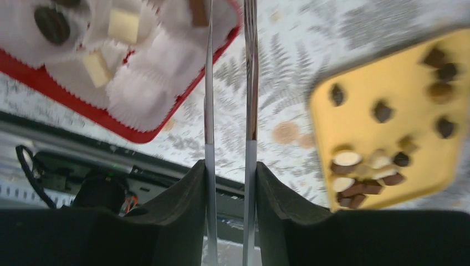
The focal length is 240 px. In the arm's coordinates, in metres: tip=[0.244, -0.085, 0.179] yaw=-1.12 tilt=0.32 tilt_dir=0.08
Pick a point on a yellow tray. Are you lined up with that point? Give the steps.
Yellow tray: pixel (394, 80)
Where the gripper would land: (217, 74)
Offset right in the image ~ 0.236 m
Offset up in the image ~ -0.013 m
Image right, in the arm's axes = (cos(yaw), sin(yaw)) = (cos(-1.12), sin(-1.12)) = (0.436, -0.900)
Image up, in the arm's axes = (-sin(yaw), cos(yaw)) = (0.900, 0.436)
Move = offset right * image right + offset up * image up = 0.236 * (0.436, -0.900) + (-0.013) * (0.900, 0.436) = (0.091, -0.218) m
Goal = tip + move = (0.244, -0.085) + (0.091, -0.218) = (0.335, -0.303) m
Distance to move = sqrt(0.091**2 + (-0.218)**2) = 0.236 m
Lined up (within 0.02 m)? 0.236 >= 0.02, so no
